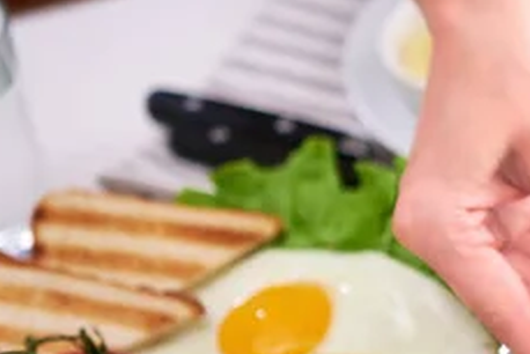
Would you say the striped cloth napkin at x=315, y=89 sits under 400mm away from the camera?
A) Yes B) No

B

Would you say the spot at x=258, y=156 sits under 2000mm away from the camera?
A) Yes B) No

A

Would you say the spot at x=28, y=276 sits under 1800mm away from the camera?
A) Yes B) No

A

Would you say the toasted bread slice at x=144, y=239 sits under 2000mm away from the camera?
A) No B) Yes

B

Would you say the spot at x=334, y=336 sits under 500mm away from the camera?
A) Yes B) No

B

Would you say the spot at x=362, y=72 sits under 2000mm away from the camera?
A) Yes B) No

A

